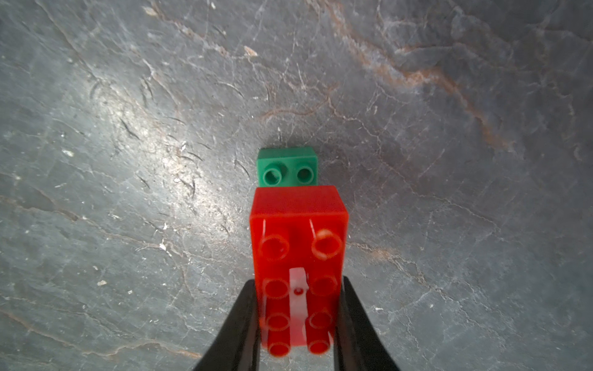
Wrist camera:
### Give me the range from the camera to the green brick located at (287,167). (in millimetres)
Depth: 108 mm.

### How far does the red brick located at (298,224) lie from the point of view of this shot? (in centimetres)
It's 7.0 cm away.

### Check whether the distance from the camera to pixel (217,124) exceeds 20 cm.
nope

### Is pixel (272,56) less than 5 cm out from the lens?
nope

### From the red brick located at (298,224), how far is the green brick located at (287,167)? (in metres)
Approximately 0.043 m.

